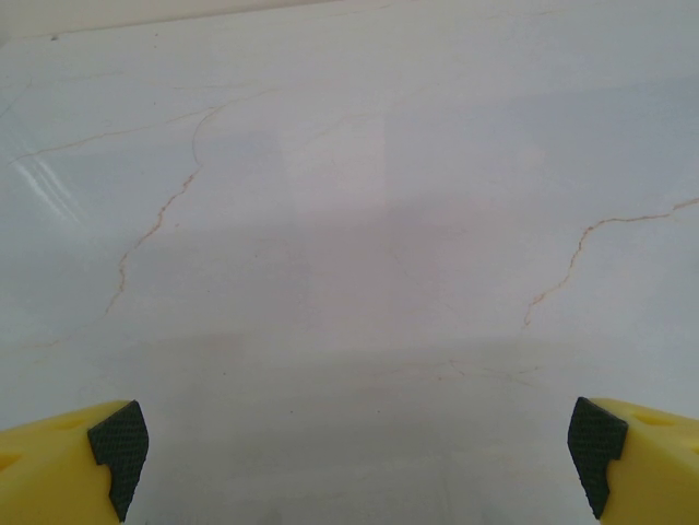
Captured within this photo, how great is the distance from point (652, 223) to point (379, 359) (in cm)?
14.3

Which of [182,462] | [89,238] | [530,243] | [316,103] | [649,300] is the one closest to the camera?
[182,462]

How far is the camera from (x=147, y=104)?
0.30 meters

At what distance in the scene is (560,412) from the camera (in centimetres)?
14.9

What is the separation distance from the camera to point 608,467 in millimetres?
81

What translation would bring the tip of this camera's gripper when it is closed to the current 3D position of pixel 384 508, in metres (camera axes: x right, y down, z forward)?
(0.010, 0.043, 0.042)

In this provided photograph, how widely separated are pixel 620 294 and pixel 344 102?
0.20 m

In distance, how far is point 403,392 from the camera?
15.8 cm

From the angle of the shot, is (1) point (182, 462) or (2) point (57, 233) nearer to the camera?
(1) point (182, 462)

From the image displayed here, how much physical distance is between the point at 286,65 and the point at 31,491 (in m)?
0.31

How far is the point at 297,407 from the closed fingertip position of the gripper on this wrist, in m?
0.07

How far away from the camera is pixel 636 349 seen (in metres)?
0.16

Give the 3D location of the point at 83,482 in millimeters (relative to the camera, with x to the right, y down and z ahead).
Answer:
(-47, 39, 75)

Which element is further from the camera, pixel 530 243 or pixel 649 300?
pixel 530 243

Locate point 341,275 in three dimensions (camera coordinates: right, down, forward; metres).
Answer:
(-0.004, 0.006, 0.194)

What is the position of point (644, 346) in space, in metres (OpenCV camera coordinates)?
(0.112, 0.032, 0.161)

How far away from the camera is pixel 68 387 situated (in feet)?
0.56

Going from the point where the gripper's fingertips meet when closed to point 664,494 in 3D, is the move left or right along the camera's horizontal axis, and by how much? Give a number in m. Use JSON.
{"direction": "right", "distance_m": 0.048}

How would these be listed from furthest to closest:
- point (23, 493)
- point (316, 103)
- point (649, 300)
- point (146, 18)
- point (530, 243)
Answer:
point (146, 18), point (316, 103), point (530, 243), point (649, 300), point (23, 493)

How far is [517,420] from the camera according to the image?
0.487 ft

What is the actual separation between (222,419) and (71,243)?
13.4 cm

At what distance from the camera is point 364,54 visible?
31.8 cm

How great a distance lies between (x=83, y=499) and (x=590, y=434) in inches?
3.80

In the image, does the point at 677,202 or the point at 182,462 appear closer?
the point at 182,462

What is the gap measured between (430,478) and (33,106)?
361mm

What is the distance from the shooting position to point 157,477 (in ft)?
0.48

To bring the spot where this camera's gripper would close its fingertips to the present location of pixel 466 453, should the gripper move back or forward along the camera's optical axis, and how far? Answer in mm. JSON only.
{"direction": "forward", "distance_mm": 50}
